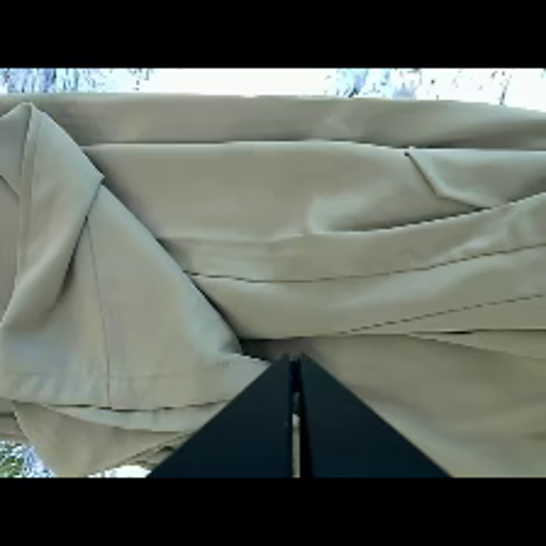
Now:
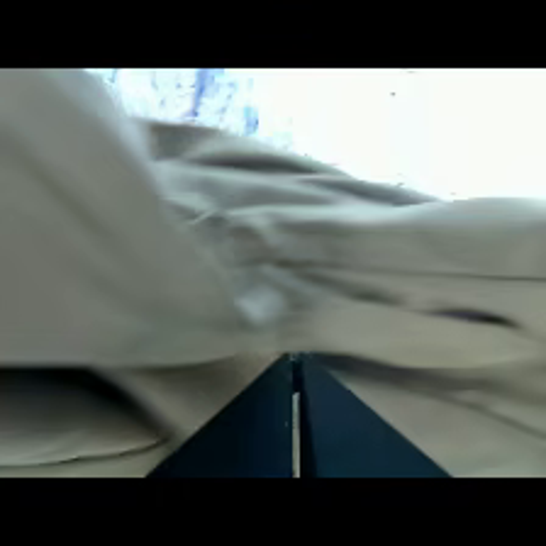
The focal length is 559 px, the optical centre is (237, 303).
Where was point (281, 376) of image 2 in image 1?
on the gripper
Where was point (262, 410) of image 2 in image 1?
on the gripper
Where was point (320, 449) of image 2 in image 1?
on the gripper
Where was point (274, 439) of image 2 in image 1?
on the gripper
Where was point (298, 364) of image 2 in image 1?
on the gripper
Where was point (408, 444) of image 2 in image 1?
on the gripper
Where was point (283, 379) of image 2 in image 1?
on the gripper
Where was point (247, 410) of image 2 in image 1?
on the gripper
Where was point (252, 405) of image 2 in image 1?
on the gripper
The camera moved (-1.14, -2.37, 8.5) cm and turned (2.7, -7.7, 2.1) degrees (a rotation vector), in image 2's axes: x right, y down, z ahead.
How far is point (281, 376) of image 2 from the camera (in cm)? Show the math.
In image 1: it moves with the camera, so can't triangulate
Depth by eye ≈ 14.5 cm
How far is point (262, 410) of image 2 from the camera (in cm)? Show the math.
In image 1: it moves with the camera, so can't triangulate
Depth by eye ≈ 12.4 cm
